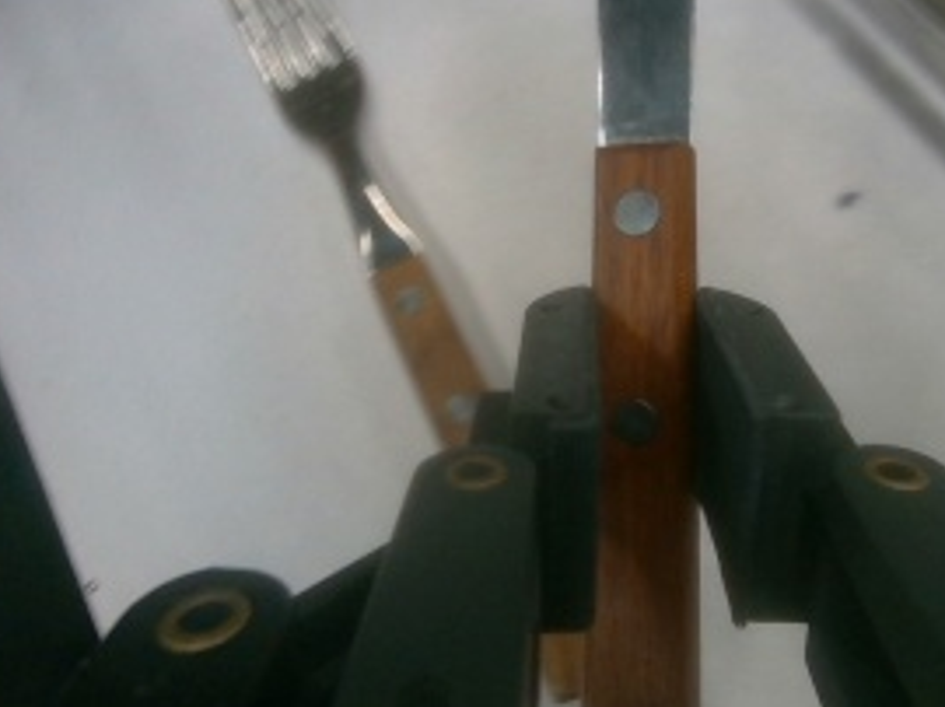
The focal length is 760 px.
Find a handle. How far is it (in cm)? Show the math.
Location: (411, 295)
Opposite edges: (407, 361), (459, 339)
Span in pixels = sqrt((459 - 407)^2 + (361 - 339)^2) = 56 px
Physical span ≈ 1.2 cm
Distance from the camera = focal length * physical span / span in pixels = 760 * 1.2 / 56 = 16.3 cm
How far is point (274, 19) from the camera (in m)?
0.210
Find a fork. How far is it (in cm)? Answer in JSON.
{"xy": [292, 29], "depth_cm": 20.9}
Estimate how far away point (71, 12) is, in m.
0.220
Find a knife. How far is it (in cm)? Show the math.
Location: (642, 638)
Opposite edges: (596, 297), (691, 297)
Span in pixels = 691 - 596 = 95 px
Physical span ≈ 1.0 cm
Distance from the camera = focal length * physical span / span in pixels = 760 * 1.0 / 95 = 8.0 cm
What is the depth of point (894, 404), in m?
0.163
